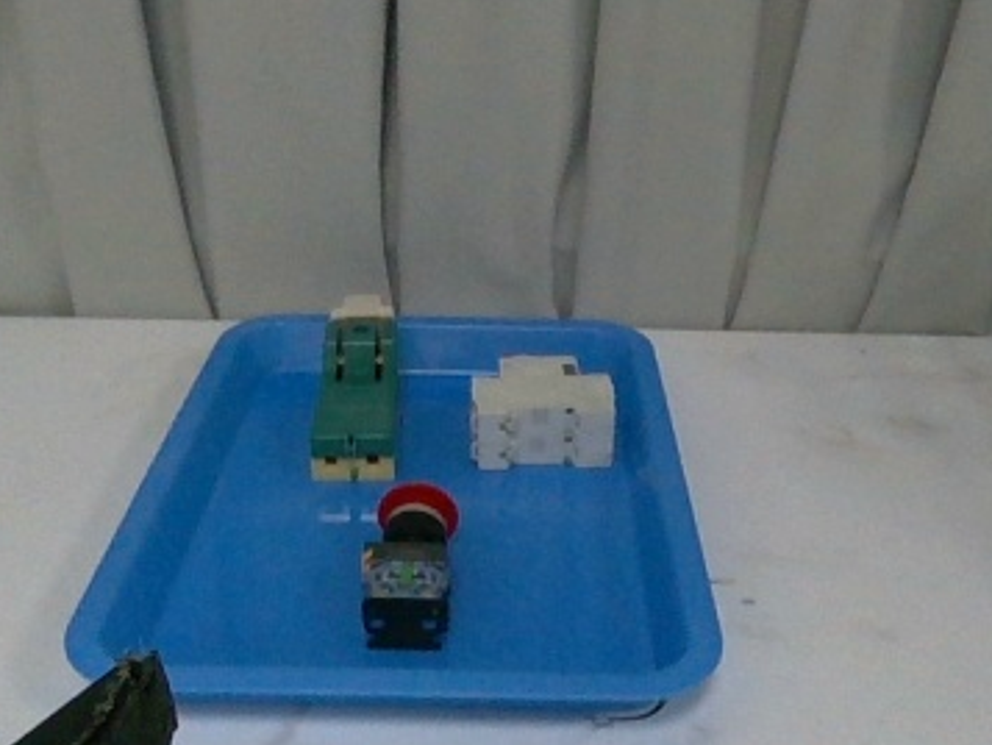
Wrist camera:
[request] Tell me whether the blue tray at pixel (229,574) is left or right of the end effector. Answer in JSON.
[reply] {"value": "left"}
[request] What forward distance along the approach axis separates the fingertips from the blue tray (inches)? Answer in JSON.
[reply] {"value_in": 13.4}
